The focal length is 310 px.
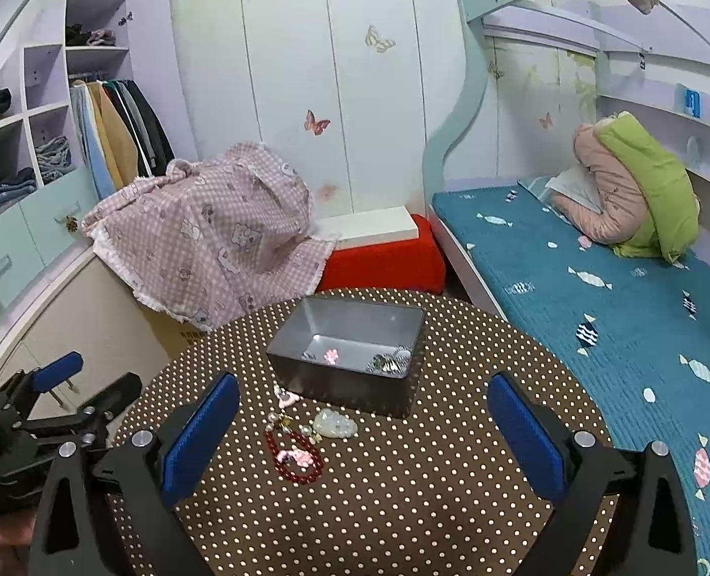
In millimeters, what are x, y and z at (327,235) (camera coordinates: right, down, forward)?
(-124, -236, 1388)

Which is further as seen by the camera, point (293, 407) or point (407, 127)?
point (407, 127)

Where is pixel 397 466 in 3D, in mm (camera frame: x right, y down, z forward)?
(37, 158, 241)

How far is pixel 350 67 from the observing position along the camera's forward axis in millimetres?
1160

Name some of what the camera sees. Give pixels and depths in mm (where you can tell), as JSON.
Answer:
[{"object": "red bead bracelet", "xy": [295, 455]}, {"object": "pink charm", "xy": [285, 398], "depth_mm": 316}, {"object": "cardboard box", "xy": [174, 334], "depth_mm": 1047}, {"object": "red bench", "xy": [383, 262], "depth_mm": 1349}, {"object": "grey metal box", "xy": [346, 362]}, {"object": "pale stone pendant", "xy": [336, 425], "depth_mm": 280}]

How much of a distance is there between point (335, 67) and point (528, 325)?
1309mm

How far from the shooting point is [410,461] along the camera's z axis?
0.798ft

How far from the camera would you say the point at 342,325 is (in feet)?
1.207

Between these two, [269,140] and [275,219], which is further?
[269,140]

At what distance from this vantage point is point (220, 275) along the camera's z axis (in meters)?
0.847

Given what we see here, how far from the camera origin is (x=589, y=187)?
0.989m

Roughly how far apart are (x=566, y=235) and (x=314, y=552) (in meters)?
1.317

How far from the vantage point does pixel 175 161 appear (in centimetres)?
103.6

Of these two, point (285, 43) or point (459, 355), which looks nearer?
point (459, 355)

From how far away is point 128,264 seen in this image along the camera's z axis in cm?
83.9

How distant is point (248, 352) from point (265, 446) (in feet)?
0.488

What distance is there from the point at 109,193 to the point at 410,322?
1.166 metres

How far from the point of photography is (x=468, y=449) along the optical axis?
0.793 feet
